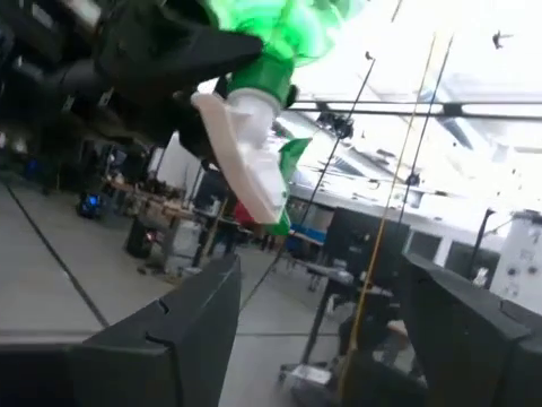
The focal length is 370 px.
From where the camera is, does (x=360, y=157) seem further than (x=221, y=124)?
Yes

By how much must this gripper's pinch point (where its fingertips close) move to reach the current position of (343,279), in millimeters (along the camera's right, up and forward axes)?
(559, -578, 2728)

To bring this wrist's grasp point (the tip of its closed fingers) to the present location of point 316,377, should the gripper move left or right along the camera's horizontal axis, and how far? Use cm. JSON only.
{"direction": "right", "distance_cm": 35.2}

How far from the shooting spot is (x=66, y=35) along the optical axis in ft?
0.68

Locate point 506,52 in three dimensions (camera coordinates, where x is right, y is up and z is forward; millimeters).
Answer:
(1842, 1178, 2753)

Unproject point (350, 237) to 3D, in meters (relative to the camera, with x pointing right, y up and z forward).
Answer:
(0.625, -0.269, 2.827)

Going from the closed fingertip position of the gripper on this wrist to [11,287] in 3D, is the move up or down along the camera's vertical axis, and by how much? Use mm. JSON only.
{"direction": "down", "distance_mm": 699}

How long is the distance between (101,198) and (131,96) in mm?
7311

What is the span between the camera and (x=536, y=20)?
7.874 ft

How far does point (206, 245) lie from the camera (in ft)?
16.80

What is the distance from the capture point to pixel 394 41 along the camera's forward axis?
10.686 ft

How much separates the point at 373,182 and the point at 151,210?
346.3cm

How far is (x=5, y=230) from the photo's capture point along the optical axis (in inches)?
188.36

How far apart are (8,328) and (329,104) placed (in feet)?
12.63

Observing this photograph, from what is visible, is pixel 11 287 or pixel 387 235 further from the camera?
pixel 11 287

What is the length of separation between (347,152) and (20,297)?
4.30m

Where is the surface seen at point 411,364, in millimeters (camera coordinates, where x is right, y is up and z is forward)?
(1145, -1307, 2890)

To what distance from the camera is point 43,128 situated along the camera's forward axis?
0.28 meters

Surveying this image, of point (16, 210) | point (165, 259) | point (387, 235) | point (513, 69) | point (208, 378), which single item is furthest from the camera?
point (16, 210)

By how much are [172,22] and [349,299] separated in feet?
8.96

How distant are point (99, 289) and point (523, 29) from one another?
430.4cm

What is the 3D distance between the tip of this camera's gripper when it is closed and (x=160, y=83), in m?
0.14

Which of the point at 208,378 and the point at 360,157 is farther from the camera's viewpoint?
the point at 360,157

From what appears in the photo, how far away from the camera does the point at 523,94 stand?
3.07 metres

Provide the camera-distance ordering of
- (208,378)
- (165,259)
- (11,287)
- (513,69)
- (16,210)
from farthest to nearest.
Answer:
(16,210) > (165,259) > (11,287) > (513,69) > (208,378)

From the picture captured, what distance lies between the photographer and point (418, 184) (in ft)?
16.84

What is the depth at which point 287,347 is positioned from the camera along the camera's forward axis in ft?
12.44
